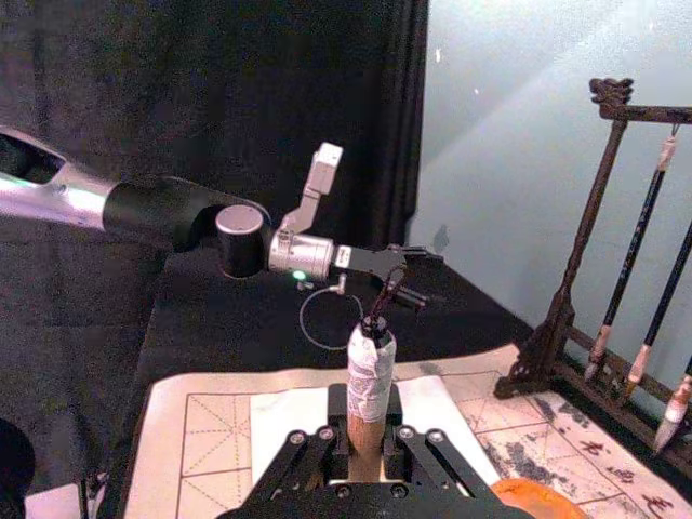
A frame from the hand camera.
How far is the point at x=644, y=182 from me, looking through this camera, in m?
Depth: 0.525 metres.
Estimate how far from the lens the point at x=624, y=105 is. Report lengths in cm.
I'd estimate 41.3 centimetres.
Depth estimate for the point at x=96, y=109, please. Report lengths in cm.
Depth: 86.5 centimetres.
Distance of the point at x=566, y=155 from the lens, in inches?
Depth: 25.4 inches.
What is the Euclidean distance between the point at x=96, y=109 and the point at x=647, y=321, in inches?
My estimate is 40.3 inches.
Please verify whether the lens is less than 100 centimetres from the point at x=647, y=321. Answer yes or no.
yes
